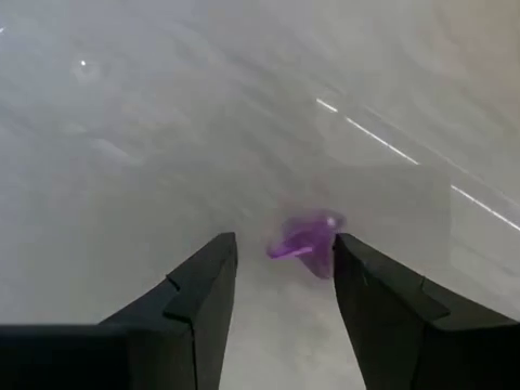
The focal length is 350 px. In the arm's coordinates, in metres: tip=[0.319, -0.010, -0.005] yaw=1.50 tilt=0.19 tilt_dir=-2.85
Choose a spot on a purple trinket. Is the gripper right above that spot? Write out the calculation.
Purple trinket: pixel (304, 241)
Spot straight below the gripper: (292, 251)
Gap right in the picture ≈ 0.004 m
Gap up in the picture ≈ 0.004 m
Picture right, in the arm's axes = (cos(yaw), sin(yaw)) = (cos(1.50), sin(1.50)) = (0.071, 0.997)
Picture up, in the arm's axes = (-sin(yaw), cos(yaw)) = (-0.997, 0.071)
Move = gap right · picture right + gap up · picture up = 0.004 · (0.071, 0.997) + 0.004 · (-0.997, 0.071) = (-0.004, 0.004) m
Goal = tip + move = (0.319, -0.010) + (-0.004, 0.004) = (0.315, -0.006) m
Length of the move = √((-0.004)² + 0.004²) = 0.006 m
Lined up (within 0.02 m)? 0.006 < 0.02, so yes
